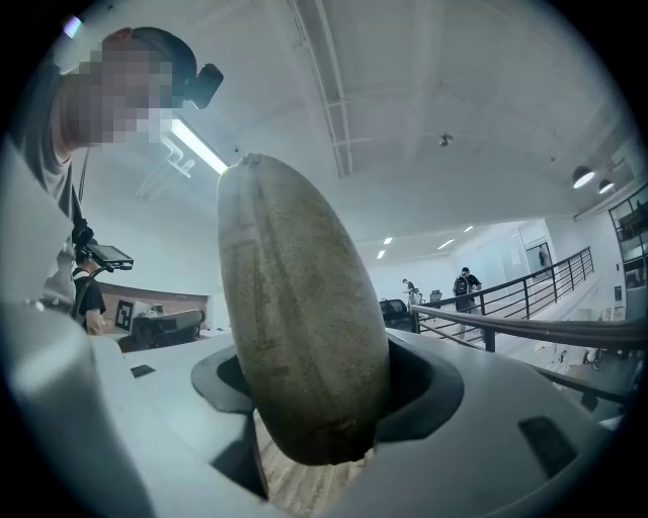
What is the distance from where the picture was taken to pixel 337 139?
2108 millimetres

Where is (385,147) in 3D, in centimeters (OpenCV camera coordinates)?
(119.6, -210.0, 244.2)

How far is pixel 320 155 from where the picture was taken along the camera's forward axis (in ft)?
8.014

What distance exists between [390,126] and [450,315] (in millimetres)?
2892

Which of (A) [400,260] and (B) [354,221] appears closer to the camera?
(B) [354,221]

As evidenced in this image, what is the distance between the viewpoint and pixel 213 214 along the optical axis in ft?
10.612

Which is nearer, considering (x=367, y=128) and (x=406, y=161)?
(x=367, y=128)

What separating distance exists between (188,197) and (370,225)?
3.845 meters

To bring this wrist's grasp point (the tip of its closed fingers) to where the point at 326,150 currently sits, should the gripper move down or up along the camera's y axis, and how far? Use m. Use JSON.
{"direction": "up", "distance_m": 1.871}

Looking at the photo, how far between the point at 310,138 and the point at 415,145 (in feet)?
6.675

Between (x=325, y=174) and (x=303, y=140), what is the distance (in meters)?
0.907

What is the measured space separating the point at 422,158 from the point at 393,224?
175.2cm

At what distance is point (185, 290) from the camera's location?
2.466 meters

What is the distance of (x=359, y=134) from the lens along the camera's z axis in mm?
2173

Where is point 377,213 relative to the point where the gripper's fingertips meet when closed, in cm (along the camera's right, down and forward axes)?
(104.2, -86.6, 265.9)

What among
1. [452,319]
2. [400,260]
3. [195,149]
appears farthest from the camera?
[400,260]

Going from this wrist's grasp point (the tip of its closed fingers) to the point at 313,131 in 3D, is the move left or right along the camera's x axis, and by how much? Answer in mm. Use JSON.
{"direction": "left", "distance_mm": 139}

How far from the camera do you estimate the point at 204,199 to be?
281.0cm

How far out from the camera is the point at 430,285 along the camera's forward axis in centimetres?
643.3

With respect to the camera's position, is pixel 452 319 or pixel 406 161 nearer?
pixel 452 319

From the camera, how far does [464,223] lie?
2331mm

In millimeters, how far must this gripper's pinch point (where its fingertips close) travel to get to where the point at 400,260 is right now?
7837

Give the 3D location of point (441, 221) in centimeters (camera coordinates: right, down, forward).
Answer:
(228.9, -68.3, 246.4)

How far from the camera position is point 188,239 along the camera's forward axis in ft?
8.673

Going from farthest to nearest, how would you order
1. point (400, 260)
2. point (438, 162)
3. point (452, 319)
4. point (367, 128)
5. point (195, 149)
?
point (400, 260)
point (438, 162)
point (367, 128)
point (195, 149)
point (452, 319)

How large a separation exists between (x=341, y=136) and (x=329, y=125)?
1.053 ft

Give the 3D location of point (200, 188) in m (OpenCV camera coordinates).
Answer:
(-2.516, -1.404, 2.509)
